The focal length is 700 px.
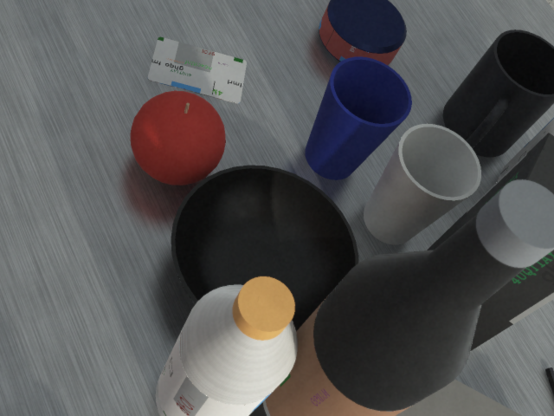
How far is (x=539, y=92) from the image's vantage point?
679mm

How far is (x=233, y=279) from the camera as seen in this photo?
0.548 m

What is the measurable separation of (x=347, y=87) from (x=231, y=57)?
5.10 inches

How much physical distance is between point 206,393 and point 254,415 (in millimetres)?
109

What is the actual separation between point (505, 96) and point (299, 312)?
0.890 feet

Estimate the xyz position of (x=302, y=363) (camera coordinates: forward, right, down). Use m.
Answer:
(0.397, 0.015, 0.088)

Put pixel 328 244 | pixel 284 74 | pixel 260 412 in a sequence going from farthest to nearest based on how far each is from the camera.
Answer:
pixel 284 74 → pixel 328 244 → pixel 260 412

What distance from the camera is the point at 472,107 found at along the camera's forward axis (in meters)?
0.661

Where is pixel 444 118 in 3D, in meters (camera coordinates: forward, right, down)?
(0.703, 0.169, -0.090)

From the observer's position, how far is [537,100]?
2.035ft

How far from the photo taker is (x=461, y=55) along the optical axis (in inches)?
29.99

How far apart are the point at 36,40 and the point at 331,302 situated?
396 millimetres

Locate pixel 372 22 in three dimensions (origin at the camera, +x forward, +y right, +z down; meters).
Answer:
(0.695, 0.095, -0.185)

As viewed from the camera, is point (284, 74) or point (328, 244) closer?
point (328, 244)

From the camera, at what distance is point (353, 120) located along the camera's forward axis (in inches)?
21.39

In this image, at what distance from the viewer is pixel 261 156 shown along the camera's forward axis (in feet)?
2.032

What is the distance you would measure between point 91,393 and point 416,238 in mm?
306

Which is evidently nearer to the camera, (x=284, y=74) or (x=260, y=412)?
(x=260, y=412)

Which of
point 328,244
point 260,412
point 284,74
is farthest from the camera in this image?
point 284,74

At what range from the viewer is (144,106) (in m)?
0.544

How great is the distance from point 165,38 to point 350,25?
0.179 metres

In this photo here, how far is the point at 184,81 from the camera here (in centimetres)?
63.5
